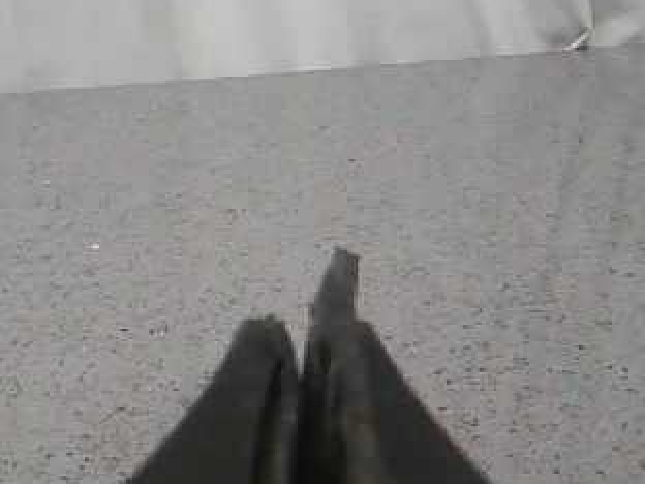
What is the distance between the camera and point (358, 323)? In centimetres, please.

Approximately 11.7 centimetres.

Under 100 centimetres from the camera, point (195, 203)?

Yep.

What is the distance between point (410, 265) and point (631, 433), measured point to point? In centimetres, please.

Approximately 16.1 centimetres.

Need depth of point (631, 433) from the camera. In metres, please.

Approximately 0.415 metres.

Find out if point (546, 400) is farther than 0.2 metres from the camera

Yep.

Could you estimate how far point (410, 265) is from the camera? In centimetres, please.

Approximately 54.2 centimetres.

